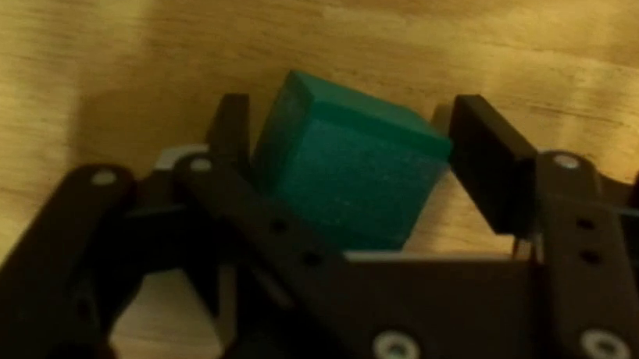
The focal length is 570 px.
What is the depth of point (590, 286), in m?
0.078
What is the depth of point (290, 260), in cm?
8.5
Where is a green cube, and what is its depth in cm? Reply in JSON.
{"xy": [352, 154], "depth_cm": 13.9}
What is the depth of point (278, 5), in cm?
16.1
